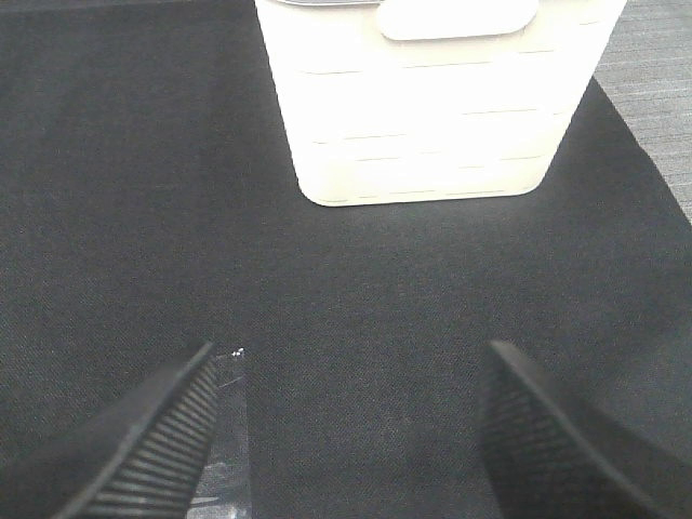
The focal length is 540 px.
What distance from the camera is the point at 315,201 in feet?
1.520

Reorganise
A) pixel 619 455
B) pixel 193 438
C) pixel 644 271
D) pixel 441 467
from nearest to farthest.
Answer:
pixel 619 455 < pixel 193 438 < pixel 441 467 < pixel 644 271

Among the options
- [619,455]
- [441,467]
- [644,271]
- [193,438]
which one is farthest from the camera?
[644,271]

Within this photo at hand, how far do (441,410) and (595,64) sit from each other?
0.243 m

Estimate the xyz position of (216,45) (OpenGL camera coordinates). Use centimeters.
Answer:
(-14.6, 21.9, -61.3)

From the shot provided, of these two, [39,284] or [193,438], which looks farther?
[39,284]

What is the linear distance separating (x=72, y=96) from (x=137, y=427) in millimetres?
561

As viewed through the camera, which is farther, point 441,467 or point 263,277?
point 263,277

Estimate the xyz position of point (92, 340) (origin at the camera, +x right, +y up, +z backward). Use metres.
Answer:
(-0.179, -0.070, -0.386)

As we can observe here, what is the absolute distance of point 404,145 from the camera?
0.403 metres

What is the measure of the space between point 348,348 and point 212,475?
0.116 meters

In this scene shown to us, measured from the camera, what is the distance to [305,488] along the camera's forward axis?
1.060 ft

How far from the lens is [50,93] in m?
0.564

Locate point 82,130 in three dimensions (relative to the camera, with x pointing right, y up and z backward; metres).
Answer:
(-0.254, 0.106, -0.527)

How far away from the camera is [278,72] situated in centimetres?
35.9

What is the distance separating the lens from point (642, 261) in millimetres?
418

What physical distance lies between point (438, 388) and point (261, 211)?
0.677ft

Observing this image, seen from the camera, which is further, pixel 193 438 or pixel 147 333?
pixel 147 333

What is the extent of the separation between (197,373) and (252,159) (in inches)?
15.88

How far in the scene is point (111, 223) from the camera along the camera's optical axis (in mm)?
452

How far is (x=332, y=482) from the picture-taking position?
32.4 centimetres

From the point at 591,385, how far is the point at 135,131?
0.447 metres

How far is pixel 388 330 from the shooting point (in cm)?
38.6
